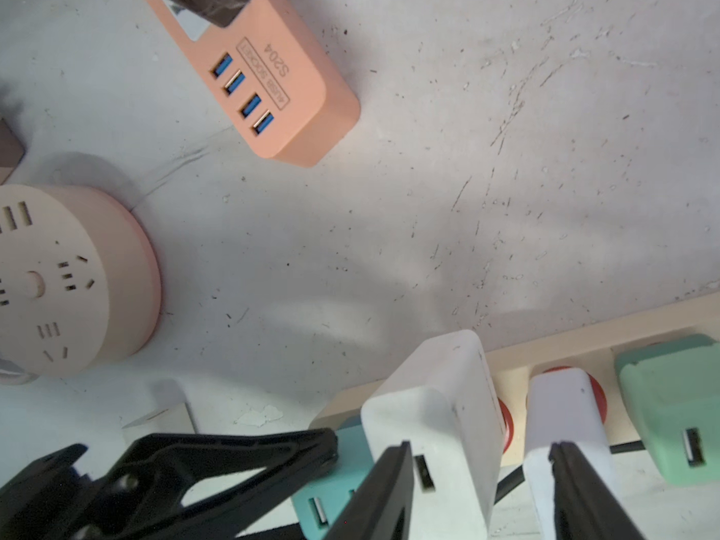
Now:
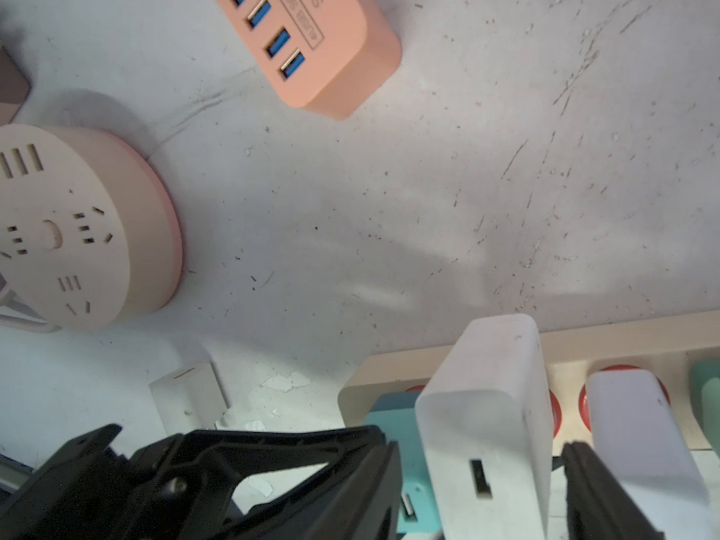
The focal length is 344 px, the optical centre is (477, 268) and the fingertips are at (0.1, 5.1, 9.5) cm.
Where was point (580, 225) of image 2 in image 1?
[522, 247]
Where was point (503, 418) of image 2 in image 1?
[436, 412]
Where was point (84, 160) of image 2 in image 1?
[71, 212]
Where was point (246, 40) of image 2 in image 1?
[223, 104]
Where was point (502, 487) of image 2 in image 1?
[443, 478]
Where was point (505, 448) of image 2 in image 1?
[441, 440]
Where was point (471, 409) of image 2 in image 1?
[408, 407]
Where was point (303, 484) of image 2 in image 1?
[254, 477]
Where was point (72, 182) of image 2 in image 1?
[58, 234]
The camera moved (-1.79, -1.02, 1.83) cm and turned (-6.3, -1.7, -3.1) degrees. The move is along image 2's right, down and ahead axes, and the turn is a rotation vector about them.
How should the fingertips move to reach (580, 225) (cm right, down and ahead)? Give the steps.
Same point in image 1: (522, 247)
Lens distortion: small
With the camera's turn undone = (522, 247) rotated by (6.3, 1.7, 3.1) degrees = (535, 211)
Disparity in x = 535 - 580 = -45 px
Pixels from centre = 535 - 477 = 58 px
Depth = (focal length * move right - pixels from centre * move ahead) / disparity = (344 * (-1.79) - 58 * 1.83) / (-45) = (-615.76 - 106.14) / (-45) = -721.9 / (-45) = 16.0 cm
Right of the camera = (x - centre x) * depth / focal length = (580 - 477) * 16.0 / 344 = 4.8 cm
Down from the camera = (y - centre y) * depth / focal length = (225 - 268) * 16.0 / 344 = -2.0 cm
Offset = (right, down, depth) - fingertips = (4.8, -2.0, 16.0) - (0.1, 5.1, 9.5) = (4.7, -7.1, 6.5) cm
Between the fingers? no
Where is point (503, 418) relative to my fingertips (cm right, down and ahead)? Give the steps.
Same point in image 1: (436, 412)
Lens distortion: small
With the camera's turn undone = (436, 412) rotated by (6.3, 1.7, 3.1) degrees = (441, 367)
Disparity in x = 441 - 503 = -62 px
Pixels from centre = 441 - 477 = -36 px
Depth = (focal length * move right - pixels from centre * move ahead) / disparity = (344 * (-1.79) - (-36) * 1.83) / (-62) = (-615.76 - (-65.88)) / (-62) = -549.88 / (-62) = 8.9 cm
Right of the camera: about 0.7 cm
Down from the camera: about 3.6 cm
Offset = (right, down, depth) - fingertips = (0.7, 3.6, 8.9) - (0.1, 5.1, 9.5) = (0.6, -1.5, -0.6) cm
Between the fingers? maybe
